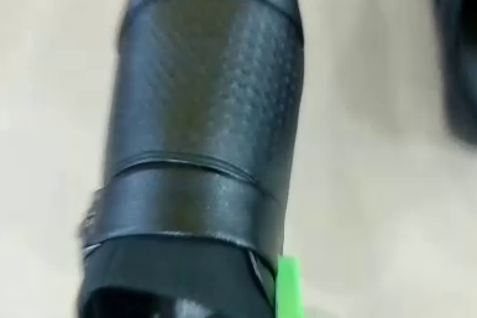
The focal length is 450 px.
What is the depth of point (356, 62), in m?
0.356
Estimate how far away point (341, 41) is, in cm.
35.6
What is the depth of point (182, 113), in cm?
13.8
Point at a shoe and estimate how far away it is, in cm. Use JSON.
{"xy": [183, 230], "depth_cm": 12.1}
